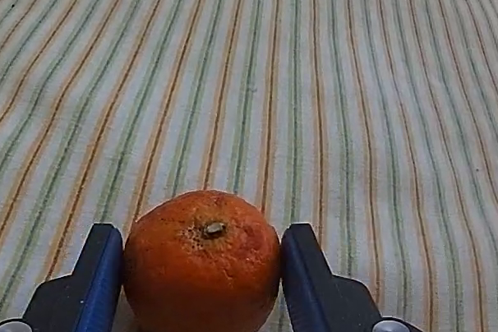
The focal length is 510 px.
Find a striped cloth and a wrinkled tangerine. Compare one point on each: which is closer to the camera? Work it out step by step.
Striped cloth: pixel (294, 20), depth ≈ 22.0 cm
Wrinkled tangerine: pixel (200, 276), depth ≈ 10.0 cm
Compare the depths: 10.0 < 22.0
Closer: wrinkled tangerine
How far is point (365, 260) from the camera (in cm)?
13.7
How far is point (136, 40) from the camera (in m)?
0.199
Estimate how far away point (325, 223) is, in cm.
14.5
